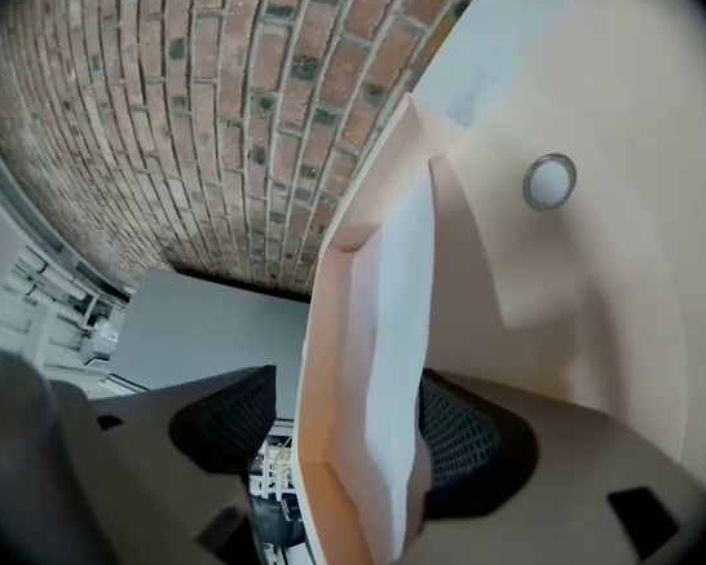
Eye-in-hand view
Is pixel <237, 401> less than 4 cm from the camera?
no
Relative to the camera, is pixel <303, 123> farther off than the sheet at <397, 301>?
yes
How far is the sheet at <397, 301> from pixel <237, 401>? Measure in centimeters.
14.0
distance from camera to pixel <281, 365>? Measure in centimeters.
70.9
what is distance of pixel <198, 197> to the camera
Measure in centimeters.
42.0
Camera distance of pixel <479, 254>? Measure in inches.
3.9
